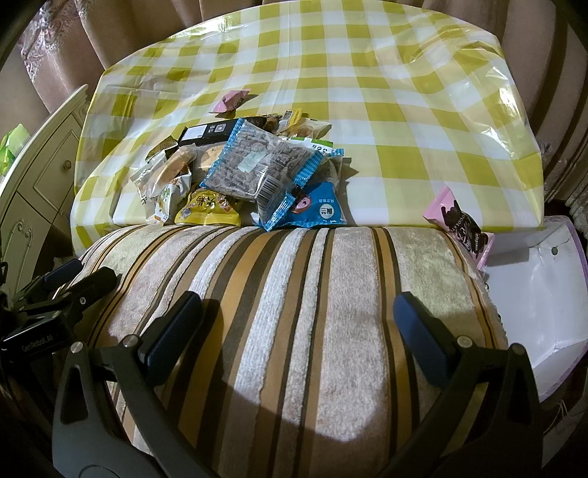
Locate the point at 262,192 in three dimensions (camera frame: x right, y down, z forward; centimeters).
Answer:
(-2.7, -3.2, 18.5)

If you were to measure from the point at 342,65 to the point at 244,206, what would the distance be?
1.301ft

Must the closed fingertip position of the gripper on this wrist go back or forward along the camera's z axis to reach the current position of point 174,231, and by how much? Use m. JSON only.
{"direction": "forward", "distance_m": 0.046}

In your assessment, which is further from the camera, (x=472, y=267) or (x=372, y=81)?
(x=372, y=81)

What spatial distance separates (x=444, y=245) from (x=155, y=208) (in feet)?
0.994

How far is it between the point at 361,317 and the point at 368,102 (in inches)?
12.62

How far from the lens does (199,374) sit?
0.079 meters

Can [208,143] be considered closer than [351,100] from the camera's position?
Yes

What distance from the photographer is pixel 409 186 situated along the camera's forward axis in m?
0.210

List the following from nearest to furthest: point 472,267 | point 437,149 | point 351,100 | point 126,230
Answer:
point 472,267
point 126,230
point 437,149
point 351,100

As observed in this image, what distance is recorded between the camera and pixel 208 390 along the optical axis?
7.3 centimetres

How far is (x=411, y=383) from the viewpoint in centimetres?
6.9

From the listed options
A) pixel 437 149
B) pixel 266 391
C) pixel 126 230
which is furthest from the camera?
pixel 437 149

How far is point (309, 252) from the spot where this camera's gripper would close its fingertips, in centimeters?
2.6

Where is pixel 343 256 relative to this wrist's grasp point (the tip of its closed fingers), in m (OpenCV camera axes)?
(0.027, -0.021, 0.002)

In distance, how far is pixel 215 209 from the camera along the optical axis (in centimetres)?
20.2

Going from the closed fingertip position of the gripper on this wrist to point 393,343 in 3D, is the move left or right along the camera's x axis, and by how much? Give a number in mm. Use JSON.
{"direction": "right", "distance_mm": 43}

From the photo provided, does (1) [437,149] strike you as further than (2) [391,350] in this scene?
Yes

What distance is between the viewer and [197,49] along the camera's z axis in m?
0.426

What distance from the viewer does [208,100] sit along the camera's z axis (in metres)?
0.385

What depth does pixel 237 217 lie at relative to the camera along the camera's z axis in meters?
0.202

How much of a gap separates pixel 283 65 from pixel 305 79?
0.331 feet

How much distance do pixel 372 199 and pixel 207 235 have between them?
0.500ft

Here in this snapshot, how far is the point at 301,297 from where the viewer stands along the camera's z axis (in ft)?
0.356

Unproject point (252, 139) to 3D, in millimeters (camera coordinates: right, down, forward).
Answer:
(-41, -85, 199)

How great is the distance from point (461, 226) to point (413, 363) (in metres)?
0.147

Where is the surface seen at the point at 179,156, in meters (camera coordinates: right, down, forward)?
(-0.130, -0.083, 0.220)
